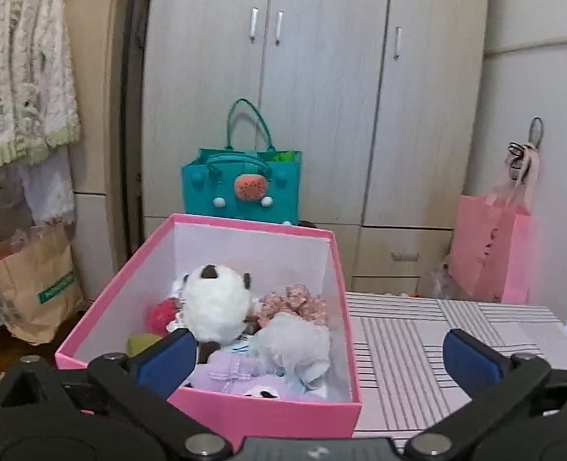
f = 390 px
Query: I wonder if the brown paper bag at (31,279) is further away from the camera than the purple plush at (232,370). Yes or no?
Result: yes
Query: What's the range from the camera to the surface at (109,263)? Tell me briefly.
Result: Its depth is about 1352mm.
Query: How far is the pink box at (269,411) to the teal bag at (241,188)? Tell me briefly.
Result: ~761mm
